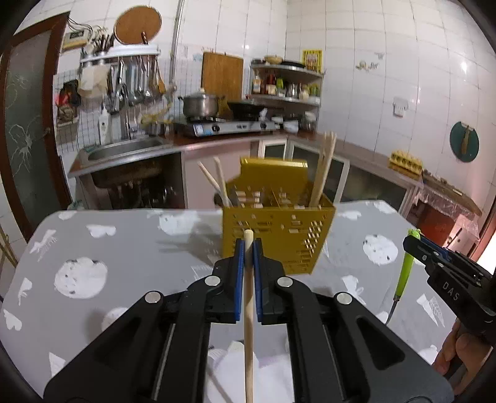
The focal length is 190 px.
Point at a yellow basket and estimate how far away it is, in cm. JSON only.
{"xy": [291, 230], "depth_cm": 24.5}
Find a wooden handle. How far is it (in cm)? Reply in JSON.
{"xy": [247, 308], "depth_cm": 10.3}
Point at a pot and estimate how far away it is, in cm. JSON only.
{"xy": [200, 104], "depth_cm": 108.7}
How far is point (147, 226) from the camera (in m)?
0.352
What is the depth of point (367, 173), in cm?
111.6
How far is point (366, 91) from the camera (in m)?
1.316
